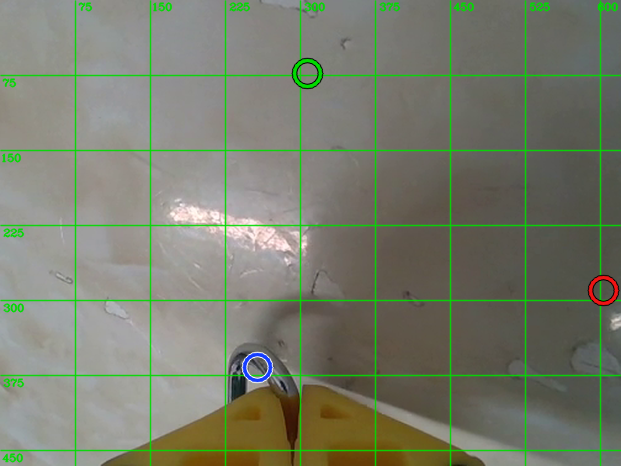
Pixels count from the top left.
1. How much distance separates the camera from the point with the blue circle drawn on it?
About 9.8 centimeters.
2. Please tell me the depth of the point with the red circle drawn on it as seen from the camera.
About 8.0 centimeters.
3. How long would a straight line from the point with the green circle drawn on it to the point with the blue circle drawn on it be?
About 5.8 centimeters.
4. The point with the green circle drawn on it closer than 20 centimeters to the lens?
Yes.
